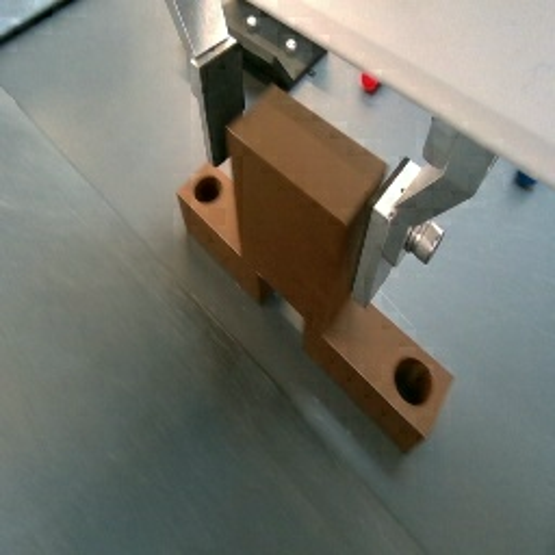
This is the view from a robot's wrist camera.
Question: Find the distance between the surface at column 365, row 285 and the camera. I need it in m.
Answer: approximately 0.146 m

Question: Which is closer to where the photo was taken from, the surface at column 204, row 508 or the surface at column 447, row 115?
Answer: the surface at column 447, row 115

Question: Range to the surface at column 313, row 436? I need it in m.
Answer: approximately 0.178 m

Question: Check whether the distance from the camera to the surface at column 85, row 523 is below 0.2 m.
Answer: yes

